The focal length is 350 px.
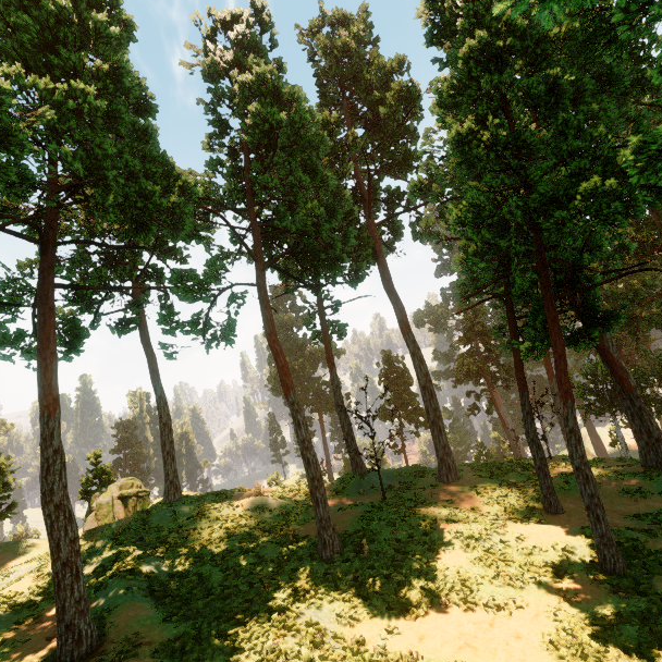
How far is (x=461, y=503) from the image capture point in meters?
20.0

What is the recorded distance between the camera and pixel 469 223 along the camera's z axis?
12283 millimetres

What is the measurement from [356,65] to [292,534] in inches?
1372

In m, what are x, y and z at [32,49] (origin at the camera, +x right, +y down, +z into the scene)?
(-10.42, -9.83, 12.39)

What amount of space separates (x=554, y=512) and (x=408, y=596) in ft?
31.9

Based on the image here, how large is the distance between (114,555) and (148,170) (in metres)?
17.5

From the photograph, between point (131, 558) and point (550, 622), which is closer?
point (550, 622)

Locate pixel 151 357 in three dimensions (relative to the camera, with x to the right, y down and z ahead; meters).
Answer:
(-11.79, 1.75, 23.20)

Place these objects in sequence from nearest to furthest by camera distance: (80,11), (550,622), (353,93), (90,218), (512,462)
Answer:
(550,622)
(80,11)
(90,218)
(512,462)
(353,93)

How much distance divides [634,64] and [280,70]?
72.1 ft

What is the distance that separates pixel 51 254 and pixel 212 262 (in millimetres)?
6207

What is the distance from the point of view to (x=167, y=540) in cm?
1809

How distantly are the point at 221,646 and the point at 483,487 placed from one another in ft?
55.9

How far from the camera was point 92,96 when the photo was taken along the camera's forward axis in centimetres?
1160

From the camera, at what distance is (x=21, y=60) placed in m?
13.2

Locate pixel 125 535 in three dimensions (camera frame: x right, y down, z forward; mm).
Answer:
(-10679, 10628, 18341)

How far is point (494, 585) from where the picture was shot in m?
12.7

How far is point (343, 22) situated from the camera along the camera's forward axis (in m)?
32.7

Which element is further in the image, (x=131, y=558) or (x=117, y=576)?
(x=131, y=558)

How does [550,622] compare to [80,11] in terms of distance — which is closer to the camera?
[550,622]

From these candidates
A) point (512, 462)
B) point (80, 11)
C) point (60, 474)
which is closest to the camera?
point (60, 474)

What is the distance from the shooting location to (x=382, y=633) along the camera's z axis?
1141 cm

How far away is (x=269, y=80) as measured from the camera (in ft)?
53.3
